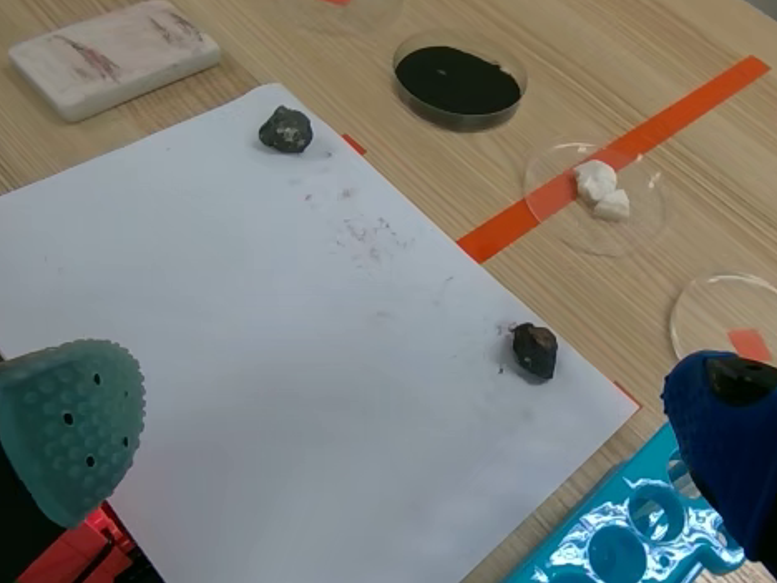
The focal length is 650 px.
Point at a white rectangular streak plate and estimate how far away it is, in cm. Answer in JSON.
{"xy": [113, 58], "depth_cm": 37.5}
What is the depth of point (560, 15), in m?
0.49
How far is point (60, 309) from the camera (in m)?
0.31
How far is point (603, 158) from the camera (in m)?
0.42
